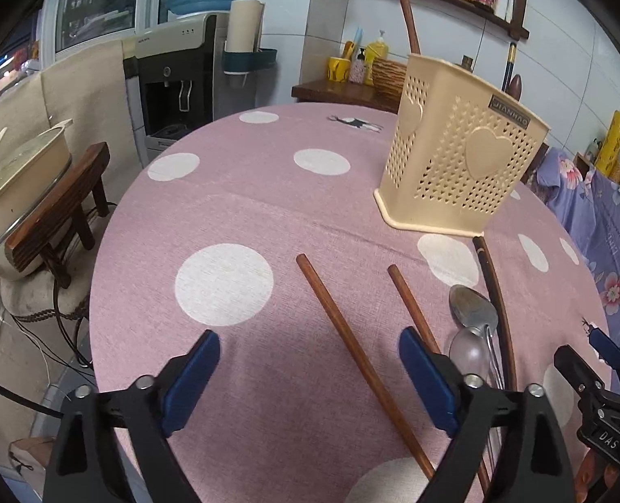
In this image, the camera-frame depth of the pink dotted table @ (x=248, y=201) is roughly 22.3 cm.
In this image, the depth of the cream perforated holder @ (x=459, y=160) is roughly 16.8 cm.
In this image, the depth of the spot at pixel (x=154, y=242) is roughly 17.8 cm.
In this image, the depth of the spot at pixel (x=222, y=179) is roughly 24.5 cm.
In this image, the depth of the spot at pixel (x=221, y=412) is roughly 10.6 cm.
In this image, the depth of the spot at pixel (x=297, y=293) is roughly 16.4 cm.
